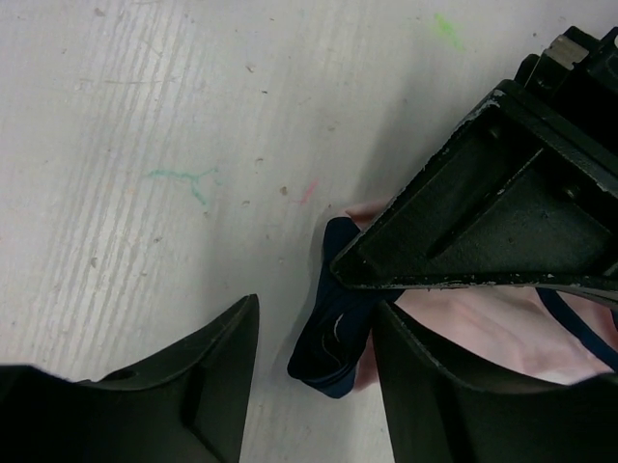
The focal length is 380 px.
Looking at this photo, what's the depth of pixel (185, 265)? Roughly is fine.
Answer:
15 centimetres
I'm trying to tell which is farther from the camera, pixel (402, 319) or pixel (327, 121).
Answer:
Pixel (327, 121)
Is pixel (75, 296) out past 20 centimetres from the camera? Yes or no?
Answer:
No
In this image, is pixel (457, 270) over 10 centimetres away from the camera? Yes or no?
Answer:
Yes
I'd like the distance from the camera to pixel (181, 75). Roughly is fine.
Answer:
14 centimetres
